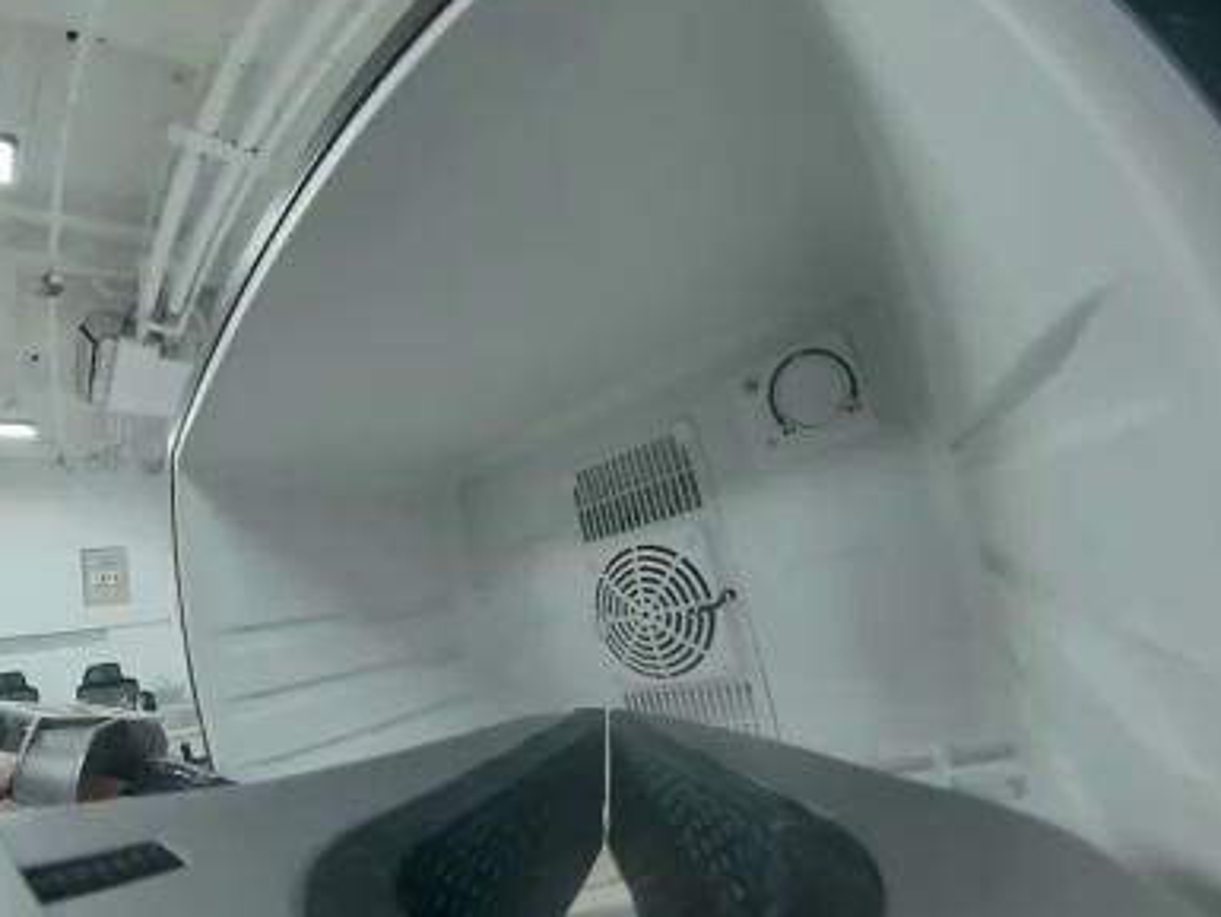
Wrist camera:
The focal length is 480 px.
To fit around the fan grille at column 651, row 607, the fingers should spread 3 inches.
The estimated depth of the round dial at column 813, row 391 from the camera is 9 inches.
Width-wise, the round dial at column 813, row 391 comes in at 2 inches.
